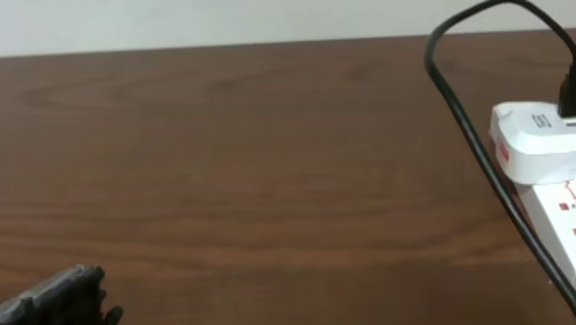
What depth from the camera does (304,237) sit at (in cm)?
35.0

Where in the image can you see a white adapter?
[552,137]

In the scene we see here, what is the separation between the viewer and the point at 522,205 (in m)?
0.34

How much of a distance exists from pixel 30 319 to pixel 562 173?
0.31 meters

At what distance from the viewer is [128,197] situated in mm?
406

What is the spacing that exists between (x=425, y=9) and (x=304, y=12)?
13.8 centimetres

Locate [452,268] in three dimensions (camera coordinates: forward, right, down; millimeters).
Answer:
(311, 98, 62)

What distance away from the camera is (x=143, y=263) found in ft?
1.15

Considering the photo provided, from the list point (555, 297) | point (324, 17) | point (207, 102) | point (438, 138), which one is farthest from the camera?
point (324, 17)

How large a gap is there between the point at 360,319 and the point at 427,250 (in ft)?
0.21

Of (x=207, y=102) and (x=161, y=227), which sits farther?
(x=207, y=102)

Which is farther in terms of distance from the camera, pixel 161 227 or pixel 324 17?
pixel 324 17

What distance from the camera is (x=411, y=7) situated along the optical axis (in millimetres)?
580

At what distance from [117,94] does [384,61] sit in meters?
0.27

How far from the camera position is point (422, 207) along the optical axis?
35.6cm

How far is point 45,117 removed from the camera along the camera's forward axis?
52.3 centimetres

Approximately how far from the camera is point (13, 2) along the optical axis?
0.61 metres

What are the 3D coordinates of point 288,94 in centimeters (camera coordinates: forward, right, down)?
(50.9, 0.2, -6.5)
